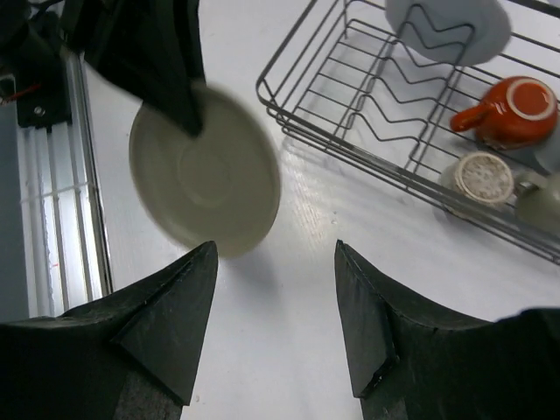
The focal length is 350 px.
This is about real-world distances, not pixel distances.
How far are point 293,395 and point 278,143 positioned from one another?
307 millimetres

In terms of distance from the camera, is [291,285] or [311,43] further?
[311,43]

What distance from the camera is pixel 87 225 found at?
43.7 cm

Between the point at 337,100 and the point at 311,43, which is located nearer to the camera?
the point at 337,100

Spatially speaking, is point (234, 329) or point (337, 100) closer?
point (234, 329)

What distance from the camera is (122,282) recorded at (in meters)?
0.417

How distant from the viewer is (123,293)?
9.0 centimetres

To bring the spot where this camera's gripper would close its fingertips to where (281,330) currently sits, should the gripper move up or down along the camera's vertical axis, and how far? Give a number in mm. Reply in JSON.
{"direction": "down", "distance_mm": 121}

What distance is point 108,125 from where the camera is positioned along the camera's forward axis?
1.585ft

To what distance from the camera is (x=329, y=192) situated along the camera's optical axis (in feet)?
1.441

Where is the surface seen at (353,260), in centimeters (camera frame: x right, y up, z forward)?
(2.2, -1.8, 11.7)

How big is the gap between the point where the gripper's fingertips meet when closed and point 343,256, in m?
0.035

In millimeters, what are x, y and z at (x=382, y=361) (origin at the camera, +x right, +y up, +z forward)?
(20, -32, 72)

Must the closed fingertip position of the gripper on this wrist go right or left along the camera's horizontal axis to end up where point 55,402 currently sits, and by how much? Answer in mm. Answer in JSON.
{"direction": "left", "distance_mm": 30}

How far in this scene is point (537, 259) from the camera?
0.404 metres

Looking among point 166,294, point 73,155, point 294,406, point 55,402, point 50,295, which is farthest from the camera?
point 73,155

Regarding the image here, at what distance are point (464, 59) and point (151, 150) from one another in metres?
0.380

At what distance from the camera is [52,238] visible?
434 mm

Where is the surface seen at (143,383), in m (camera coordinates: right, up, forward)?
(-0.032, -0.039, 0.075)

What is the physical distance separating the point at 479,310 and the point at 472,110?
0.230 metres

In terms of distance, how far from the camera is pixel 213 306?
40.4cm

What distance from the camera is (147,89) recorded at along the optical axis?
244mm

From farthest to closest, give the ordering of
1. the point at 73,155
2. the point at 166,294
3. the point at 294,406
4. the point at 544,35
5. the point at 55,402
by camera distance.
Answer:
the point at 544,35 > the point at 73,155 > the point at 294,406 > the point at 166,294 > the point at 55,402

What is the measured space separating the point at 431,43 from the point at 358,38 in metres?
0.124

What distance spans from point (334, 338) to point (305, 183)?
0.624ft

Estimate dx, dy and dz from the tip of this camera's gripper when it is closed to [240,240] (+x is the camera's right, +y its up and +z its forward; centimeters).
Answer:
(-3.3, -0.8, 13.4)

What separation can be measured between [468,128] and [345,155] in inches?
6.12
